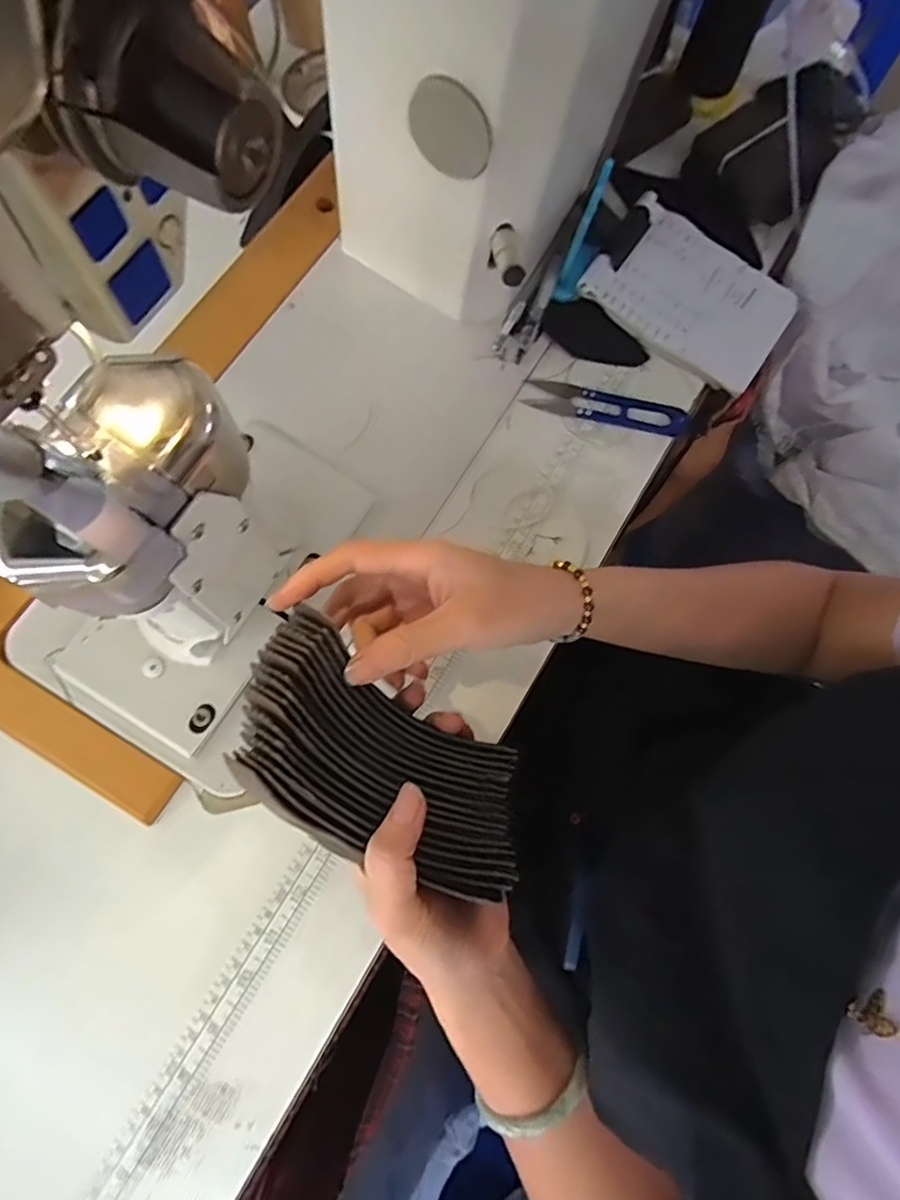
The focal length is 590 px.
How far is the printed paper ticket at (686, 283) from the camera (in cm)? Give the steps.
Edge pixels: (596, 258), (758, 372)
Real size ≈ 15.1 cm
Size in pixels = √((758 − 596)² + (372 − 258)²) = 198 px
Depth = focal length × real size ÷ size in pixels = 590 × 15.1 ÷ 198 = 45.0 cm
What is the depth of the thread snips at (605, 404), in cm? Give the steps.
Edge pixels: (524, 389), (689, 425)
Real size ≈ 12.4 cm
Size in pixels = √((689 − 524)² + (425 − 389)²) = 169 px
Depth = focal length × real size ÷ size in pixels = 590 × 12.4 ÷ 169 = 43.3 cm
